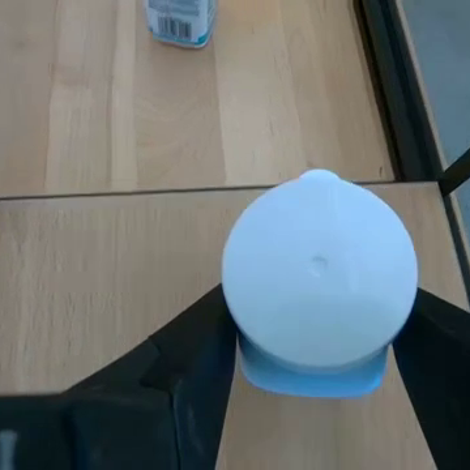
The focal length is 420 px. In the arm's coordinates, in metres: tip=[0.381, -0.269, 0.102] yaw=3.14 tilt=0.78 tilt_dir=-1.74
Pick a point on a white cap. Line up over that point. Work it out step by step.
White cap: at (320, 259)
Going straight down, the gripper lands at: (317, 304)
Error right in the image ~ -0.007 m
Error up in the image ~ 0.003 m
Image right, in the arm's axes = (cos(yaw), sin(yaw)) = (cos(3.14), sin(3.14)) = (-1.000, 0.002)
Image up, in the arm's axes = (-sin(yaw), cos(yaw)) = (-0.002, -1.000)
Move = error right * image right + error up * image up = -0.007 * (-1.000, 0.002) + 0.003 * (-0.002, -1.000) = (0.007, -0.003) m
Target = tip + move = (0.381, -0.269) + (0.007, -0.003) = (0.388, -0.272) m
Length of the move = sqrt(0.007**2 + (-0.003)**2) = 0.008 m
Lined up to begin with (within 0.02 m)? 0.008 < 0.02, so yes
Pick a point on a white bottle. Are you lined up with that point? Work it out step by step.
White bottle: at (183, 34)
Going straight down, the gripper lands at: (317, 304)
Error right in the image ~ -0.053 m
Error up in the image ~ 0.182 m
Image right, in the arm's axes = (cos(yaw), sin(yaw)) = (cos(3.14), sin(3.14)) = (-1.000, 0.002)
Image up, in the arm's axes = (-sin(yaw), cos(yaw)) = (-0.002, -1.000)
Move = error right * image right + error up * image up = -0.053 * (-1.000, 0.002) + 0.182 * (-0.002, -1.000) = (0.053, -0.182) m
Target = tip + move = (0.381, -0.269) + (0.053, -0.182) = (0.434, -0.451) m
Length of the move = sqrt(0.053**2 + (-0.182)**2) = 0.190 m
Lined up (within 0.02 m)? 0.190 >= 0.02, so no
